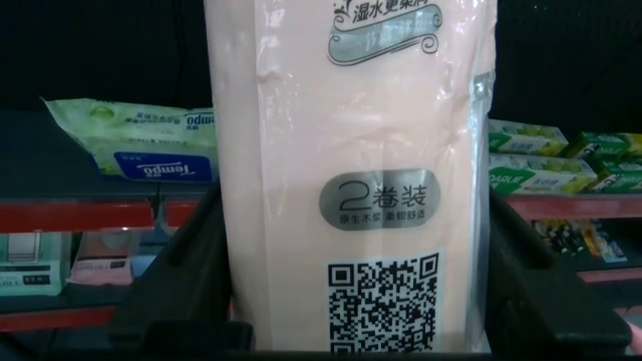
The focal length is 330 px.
- Report the point-to-point distance between pixel (82,78) and pixel (212,130). (Unit: centimeters) Tell me briefly.
- About 32.1 cm apart.
- So how far away from us is pixel (161,44) in this picture, in centimeters? Tell me briefly.
- It's about 53.2 cm away.
- So how far away from us is pixel (82,78) in this picture, in centimeters? Tell me briefly.
- Looks like 50.9 cm.
- Find how much deeper pixel (125,17) is than pixel (212,130) in this image. (Unit: centimeters) Tell me briefly.
- Just about 14.9 cm.
